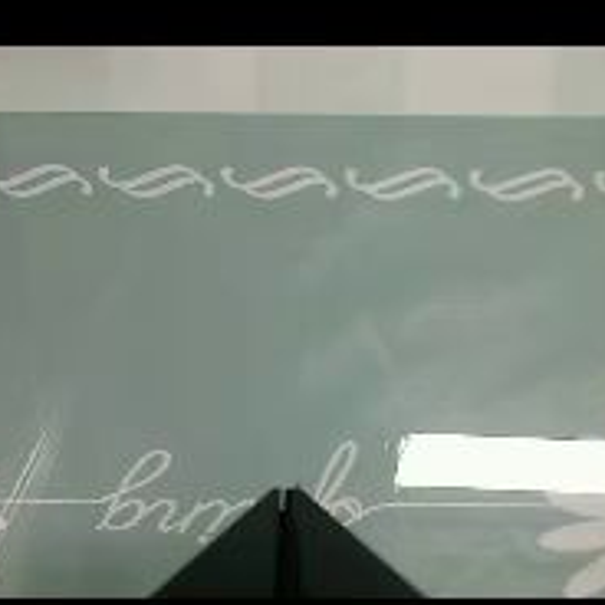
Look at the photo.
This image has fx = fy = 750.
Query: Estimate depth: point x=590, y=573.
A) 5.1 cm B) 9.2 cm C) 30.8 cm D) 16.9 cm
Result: C)
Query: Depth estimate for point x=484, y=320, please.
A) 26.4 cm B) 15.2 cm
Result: A)
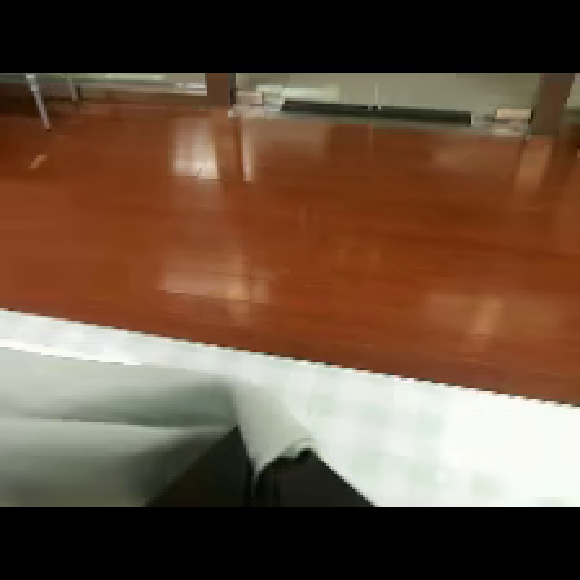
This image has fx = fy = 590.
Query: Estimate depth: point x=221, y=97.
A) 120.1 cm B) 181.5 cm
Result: A)
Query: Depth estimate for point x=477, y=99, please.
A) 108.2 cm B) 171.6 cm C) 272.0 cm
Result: A)
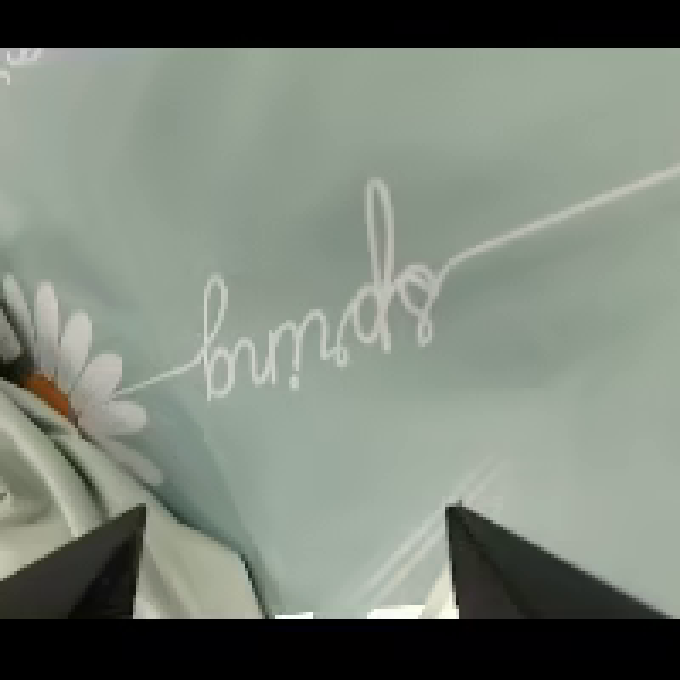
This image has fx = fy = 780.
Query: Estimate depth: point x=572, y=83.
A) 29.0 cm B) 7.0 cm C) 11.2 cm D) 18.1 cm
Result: D)
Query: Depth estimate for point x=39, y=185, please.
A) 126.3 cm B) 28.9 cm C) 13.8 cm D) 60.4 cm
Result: B)
